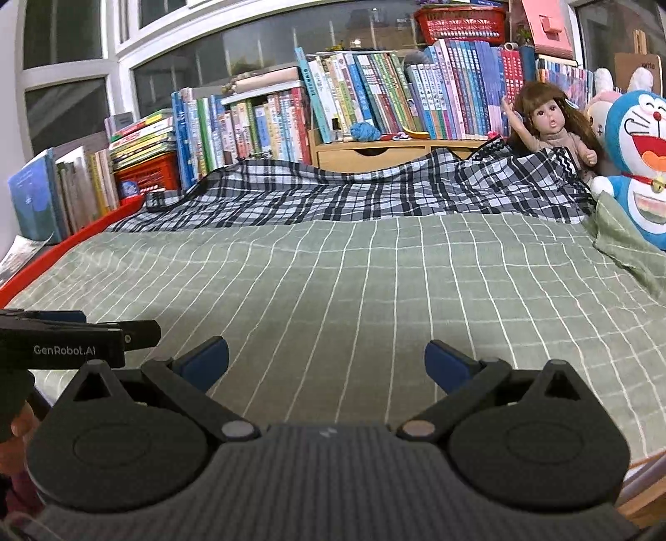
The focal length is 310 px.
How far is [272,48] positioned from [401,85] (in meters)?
0.484

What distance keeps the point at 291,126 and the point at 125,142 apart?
497 millimetres

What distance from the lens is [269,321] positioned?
0.887ft

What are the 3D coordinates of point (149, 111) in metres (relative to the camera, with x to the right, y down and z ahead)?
(-0.685, -0.584, 0.934)

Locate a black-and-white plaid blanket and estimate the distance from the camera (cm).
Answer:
(354,192), 57.2 cm

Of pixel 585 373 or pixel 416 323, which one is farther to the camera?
pixel 416 323

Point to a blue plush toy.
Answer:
[641, 154]

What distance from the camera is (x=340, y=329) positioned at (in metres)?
0.249

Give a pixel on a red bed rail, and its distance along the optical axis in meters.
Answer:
(63, 250), 0.472 meters

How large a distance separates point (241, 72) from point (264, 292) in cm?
89.0

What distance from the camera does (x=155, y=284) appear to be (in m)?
0.353

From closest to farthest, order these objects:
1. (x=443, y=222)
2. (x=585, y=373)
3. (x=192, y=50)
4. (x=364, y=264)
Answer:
(x=585, y=373), (x=364, y=264), (x=443, y=222), (x=192, y=50)

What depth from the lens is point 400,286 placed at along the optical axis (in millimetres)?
293

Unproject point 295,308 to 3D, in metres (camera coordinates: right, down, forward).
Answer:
(-0.031, 0.040, 0.284)

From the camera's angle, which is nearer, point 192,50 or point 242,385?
point 242,385

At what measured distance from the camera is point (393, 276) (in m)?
0.310

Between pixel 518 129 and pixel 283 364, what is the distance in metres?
0.566

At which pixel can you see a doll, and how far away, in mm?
[550, 125], 412 mm

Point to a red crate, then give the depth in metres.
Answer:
(146, 175), 0.717 metres

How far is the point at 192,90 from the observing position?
0.629 m

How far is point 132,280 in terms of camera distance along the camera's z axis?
37.1 cm

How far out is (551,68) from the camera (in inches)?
16.29
